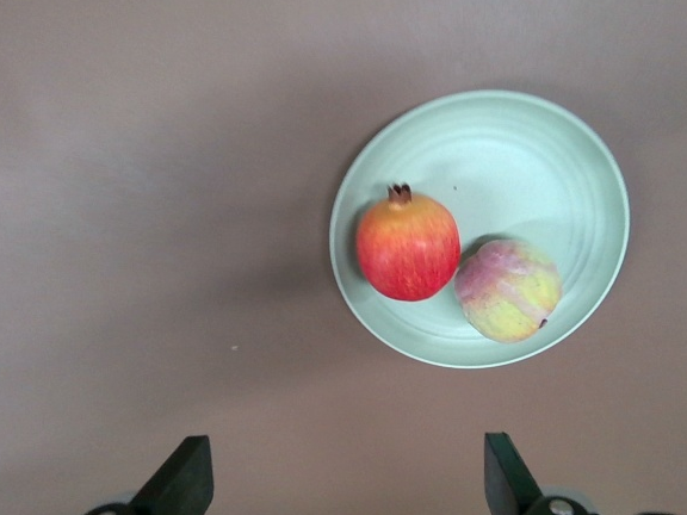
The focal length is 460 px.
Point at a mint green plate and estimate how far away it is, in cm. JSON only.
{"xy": [512, 163], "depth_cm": 34.8}
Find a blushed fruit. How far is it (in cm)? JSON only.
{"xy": [509, 283], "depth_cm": 32.3}
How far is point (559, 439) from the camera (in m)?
0.464
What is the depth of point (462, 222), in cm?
37.1
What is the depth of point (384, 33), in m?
0.315
